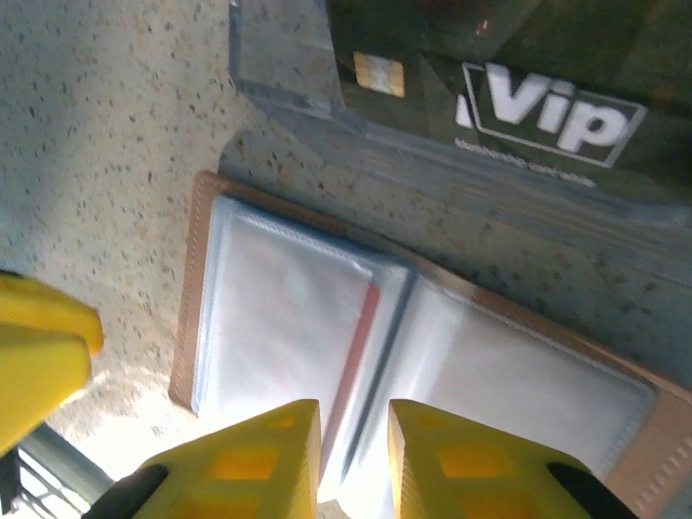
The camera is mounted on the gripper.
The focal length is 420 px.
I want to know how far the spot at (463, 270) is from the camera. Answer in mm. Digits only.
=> 120
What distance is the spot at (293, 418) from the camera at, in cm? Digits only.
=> 7.9
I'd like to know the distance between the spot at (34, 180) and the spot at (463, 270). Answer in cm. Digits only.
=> 20.1
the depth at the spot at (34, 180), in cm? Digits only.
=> 19.8
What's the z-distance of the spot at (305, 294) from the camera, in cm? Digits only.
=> 12.8
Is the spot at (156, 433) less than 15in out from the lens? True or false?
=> True
